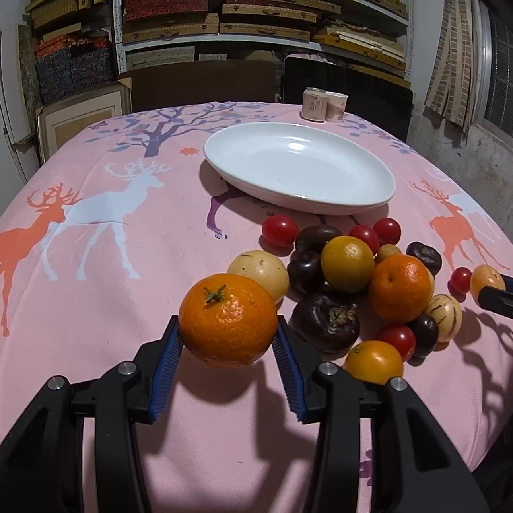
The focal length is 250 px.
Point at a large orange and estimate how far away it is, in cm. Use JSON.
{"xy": [229, 322], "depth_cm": 9.4}
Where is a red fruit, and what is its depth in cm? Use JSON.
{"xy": [361, 232], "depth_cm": 19.4}
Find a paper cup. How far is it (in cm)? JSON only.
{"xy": [337, 101], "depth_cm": 50.0}
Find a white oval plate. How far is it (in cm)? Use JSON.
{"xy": [290, 166], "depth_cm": 31.2}
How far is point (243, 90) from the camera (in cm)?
116.3
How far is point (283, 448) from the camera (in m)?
0.10
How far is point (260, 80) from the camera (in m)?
1.12
